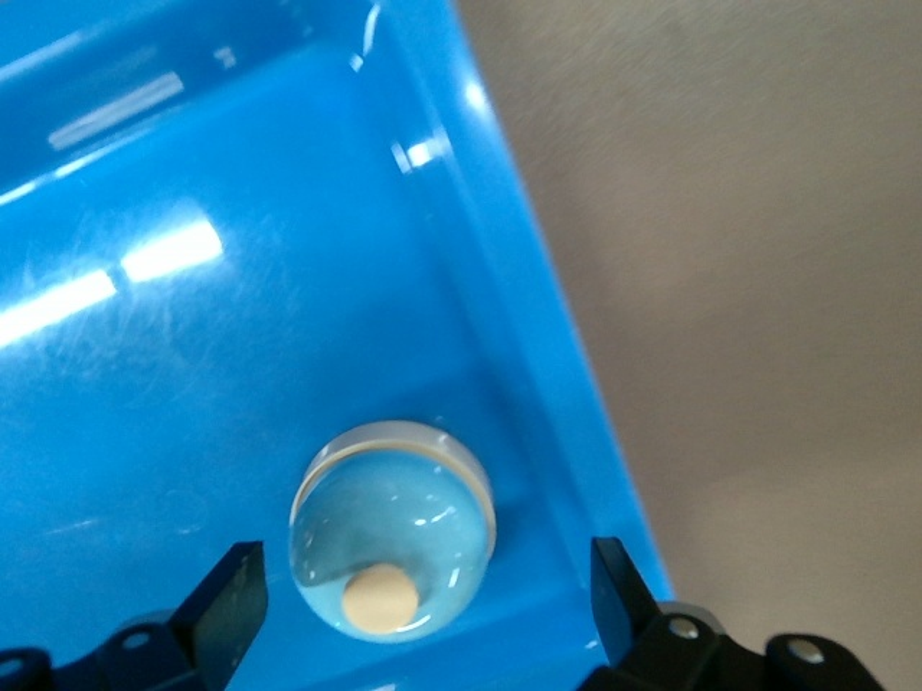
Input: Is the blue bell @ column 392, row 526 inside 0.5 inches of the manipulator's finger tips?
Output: no
